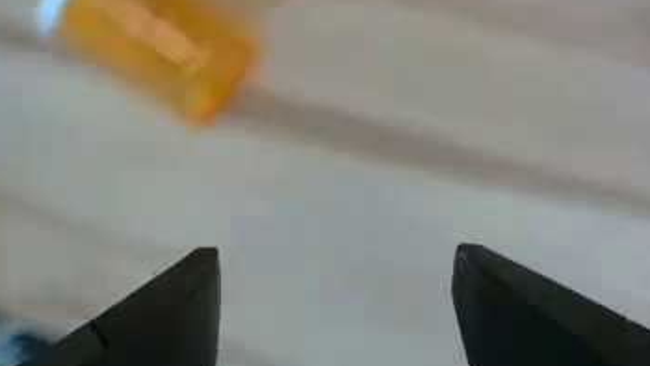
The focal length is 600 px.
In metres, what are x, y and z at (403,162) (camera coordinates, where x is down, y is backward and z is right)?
(-0.008, -0.240, 0.030)

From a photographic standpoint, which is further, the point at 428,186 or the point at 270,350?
the point at 270,350

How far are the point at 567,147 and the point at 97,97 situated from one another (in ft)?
0.613

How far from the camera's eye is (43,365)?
0.063 metres

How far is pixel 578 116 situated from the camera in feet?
0.748

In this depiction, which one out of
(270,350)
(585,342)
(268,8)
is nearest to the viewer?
(585,342)

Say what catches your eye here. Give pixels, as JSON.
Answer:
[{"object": "orange bottle", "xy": [145, 21]}]

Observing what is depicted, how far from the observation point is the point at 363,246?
9.97 inches

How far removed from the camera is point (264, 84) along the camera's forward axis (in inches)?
9.25

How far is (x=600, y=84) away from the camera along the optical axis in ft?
0.734

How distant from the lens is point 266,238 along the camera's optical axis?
257 millimetres

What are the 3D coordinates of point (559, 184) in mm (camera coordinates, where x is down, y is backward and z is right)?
(1, -237, 89)

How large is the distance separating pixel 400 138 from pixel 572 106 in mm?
64

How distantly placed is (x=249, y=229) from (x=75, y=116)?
0.290 feet

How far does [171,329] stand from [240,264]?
0.190m

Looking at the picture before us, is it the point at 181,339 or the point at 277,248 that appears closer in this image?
the point at 181,339

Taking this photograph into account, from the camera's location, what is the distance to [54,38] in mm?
237

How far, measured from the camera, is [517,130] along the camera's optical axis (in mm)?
232
